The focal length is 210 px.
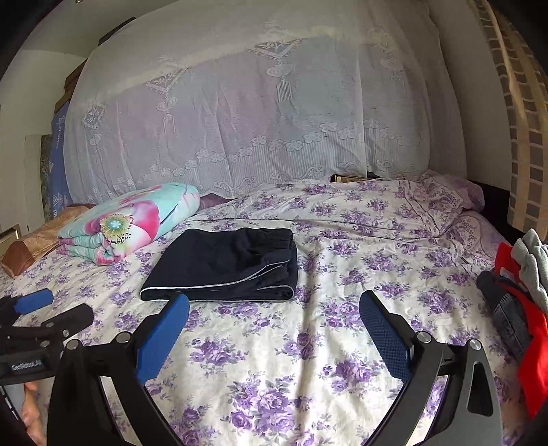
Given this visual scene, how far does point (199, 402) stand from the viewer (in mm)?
143

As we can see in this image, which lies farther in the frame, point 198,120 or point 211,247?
point 198,120

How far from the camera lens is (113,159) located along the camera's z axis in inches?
28.05

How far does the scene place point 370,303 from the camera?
0.318ft

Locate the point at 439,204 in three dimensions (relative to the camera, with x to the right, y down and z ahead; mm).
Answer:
(489, -86, 484)

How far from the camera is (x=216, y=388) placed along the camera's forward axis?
0.532 feet

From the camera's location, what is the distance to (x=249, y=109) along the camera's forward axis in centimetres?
61.9

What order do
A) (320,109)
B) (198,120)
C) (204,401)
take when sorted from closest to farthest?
(204,401), (320,109), (198,120)

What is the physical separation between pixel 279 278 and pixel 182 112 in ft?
2.35

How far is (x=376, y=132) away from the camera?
0.55 m

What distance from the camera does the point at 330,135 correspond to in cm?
57.4

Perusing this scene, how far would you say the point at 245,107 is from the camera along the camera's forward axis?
0.62 meters

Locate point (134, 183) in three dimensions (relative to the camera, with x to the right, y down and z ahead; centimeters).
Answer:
(-63.9, -22.3, 77.5)

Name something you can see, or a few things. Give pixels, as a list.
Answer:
- brick wall (524, 120)

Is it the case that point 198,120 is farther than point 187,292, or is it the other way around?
point 198,120

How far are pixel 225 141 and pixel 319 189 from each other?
372 millimetres

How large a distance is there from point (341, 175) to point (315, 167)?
0.289 ft

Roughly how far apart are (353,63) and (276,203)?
0.55 meters
